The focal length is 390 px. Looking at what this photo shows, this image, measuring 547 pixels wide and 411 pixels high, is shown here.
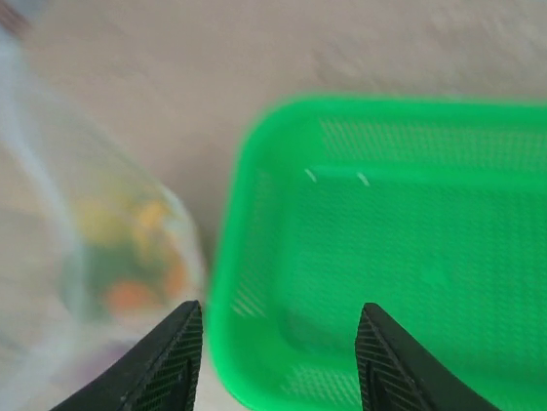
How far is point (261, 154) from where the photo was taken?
35.0 centimetres

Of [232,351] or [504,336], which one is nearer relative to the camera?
[232,351]

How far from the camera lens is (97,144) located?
19.54 inches

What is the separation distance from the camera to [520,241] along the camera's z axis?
36.6 centimetres

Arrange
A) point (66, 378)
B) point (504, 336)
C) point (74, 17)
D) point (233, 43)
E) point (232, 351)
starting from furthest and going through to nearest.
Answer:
point (74, 17), point (233, 43), point (66, 378), point (504, 336), point (232, 351)

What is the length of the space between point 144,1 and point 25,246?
0.378 m

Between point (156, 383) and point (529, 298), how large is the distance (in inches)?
15.18

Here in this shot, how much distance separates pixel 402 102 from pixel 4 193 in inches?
19.71

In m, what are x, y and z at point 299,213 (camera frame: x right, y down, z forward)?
(0.028, 0.008, 0.415)

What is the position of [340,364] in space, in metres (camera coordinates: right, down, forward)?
(0.064, 0.150, 0.365)

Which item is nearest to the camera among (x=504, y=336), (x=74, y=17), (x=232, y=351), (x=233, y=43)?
(x=232, y=351)

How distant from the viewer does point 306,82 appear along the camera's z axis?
1.525ft

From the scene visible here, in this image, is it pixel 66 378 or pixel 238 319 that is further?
pixel 66 378

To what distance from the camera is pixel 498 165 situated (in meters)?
0.359

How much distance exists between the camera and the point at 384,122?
336 mm

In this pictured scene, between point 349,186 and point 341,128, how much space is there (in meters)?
0.079

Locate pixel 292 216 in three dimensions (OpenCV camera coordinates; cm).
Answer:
(2.0, 1.1, 41.2)

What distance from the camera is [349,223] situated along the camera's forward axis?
40.2 centimetres

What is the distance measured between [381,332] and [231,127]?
1.346 feet

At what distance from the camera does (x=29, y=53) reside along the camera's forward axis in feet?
1.864

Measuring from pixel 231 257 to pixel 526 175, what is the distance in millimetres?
291

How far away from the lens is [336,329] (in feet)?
1.236

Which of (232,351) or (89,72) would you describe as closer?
(232,351)
